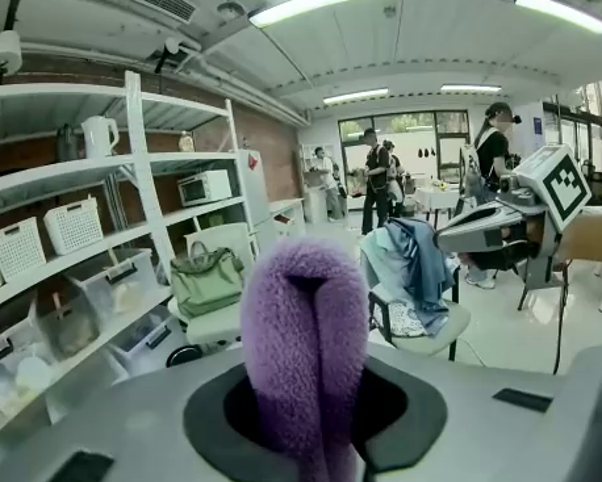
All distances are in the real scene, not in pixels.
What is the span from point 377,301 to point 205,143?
256.9 centimetres

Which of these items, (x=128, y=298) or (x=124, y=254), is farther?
(x=124, y=254)

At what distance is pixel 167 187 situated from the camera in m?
1.698

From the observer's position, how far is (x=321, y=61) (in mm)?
2418

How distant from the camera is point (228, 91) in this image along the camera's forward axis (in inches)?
86.13

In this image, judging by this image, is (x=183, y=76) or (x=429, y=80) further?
(x=429, y=80)

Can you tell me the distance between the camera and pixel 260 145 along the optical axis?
136.23 inches

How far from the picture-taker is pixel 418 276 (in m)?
0.868

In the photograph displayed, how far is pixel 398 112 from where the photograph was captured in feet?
13.953

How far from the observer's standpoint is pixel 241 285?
1248 millimetres

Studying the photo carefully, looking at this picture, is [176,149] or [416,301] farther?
[176,149]

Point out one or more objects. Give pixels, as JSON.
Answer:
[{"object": "purple cloth", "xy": [302, 338]}]

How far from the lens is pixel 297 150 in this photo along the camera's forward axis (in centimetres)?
512.7

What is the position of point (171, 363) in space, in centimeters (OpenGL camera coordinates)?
(-81.1, -76.4, -100.0)

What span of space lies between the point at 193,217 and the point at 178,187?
80.0cm

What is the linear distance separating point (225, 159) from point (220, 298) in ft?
4.450

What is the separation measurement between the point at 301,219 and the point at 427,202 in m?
2.236

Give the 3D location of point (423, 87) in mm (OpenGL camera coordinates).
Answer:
(2742, 3467, -3339)
